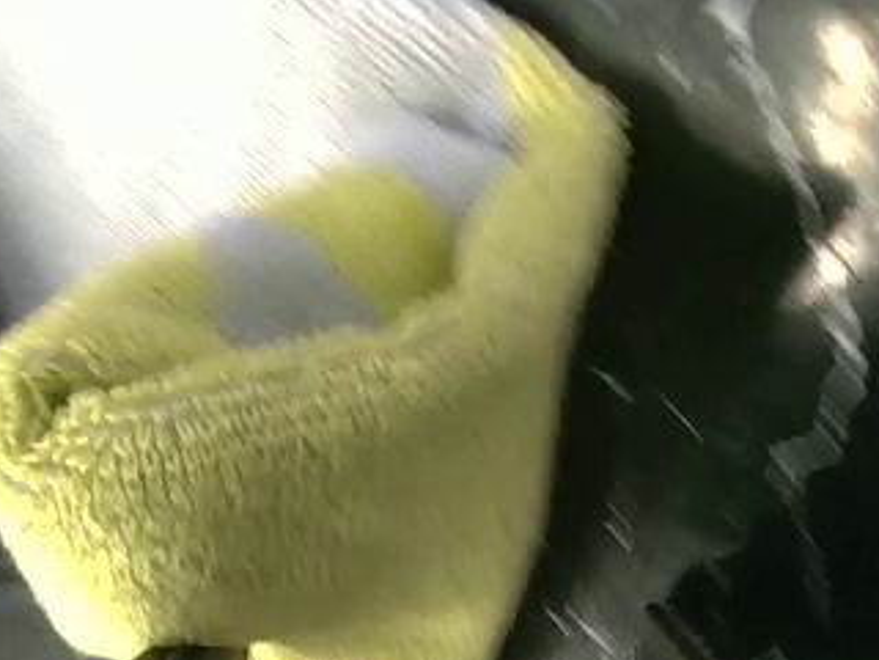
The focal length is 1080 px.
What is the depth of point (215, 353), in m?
0.113
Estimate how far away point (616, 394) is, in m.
0.143
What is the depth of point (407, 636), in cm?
14.3
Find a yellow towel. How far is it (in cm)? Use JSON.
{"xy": [270, 438], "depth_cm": 11.0}
